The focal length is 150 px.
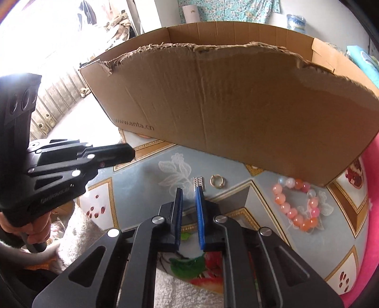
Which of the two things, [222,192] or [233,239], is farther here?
[222,192]

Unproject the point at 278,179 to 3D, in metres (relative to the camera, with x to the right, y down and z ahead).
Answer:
(0.095, 0.023, 0.129)

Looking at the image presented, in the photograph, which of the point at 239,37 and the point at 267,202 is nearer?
the point at 267,202

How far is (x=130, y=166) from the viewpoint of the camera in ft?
0.564

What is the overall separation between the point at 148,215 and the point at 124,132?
0.140 m

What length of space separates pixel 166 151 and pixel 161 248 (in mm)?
123

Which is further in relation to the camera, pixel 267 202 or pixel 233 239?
pixel 267 202

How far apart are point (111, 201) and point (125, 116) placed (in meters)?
0.109

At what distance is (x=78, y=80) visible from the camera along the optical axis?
1.679 m

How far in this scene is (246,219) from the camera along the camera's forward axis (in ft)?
0.382

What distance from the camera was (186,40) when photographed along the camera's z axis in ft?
0.862

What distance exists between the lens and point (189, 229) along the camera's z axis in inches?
4.65

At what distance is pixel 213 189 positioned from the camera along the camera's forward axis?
13.7 centimetres

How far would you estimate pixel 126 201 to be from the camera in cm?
14.5

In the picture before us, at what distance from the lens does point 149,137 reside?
19.2cm

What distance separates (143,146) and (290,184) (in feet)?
0.593

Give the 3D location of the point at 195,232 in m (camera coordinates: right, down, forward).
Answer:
(0.007, 0.068, 0.118)
